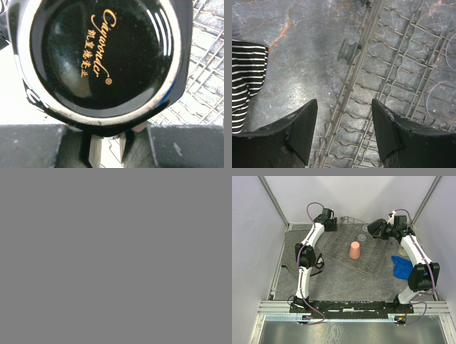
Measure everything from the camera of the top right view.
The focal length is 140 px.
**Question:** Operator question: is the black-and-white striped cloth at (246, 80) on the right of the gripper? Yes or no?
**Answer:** No

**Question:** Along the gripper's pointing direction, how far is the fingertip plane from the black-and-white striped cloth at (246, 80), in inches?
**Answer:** 2.3 inches

